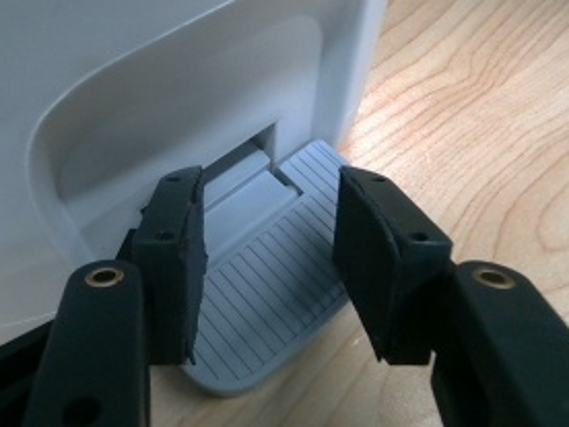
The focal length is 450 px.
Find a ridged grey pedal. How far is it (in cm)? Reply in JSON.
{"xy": [269, 293], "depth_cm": 9.7}
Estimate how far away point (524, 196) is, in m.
0.131
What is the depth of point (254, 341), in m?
0.092
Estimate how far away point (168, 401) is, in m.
0.102
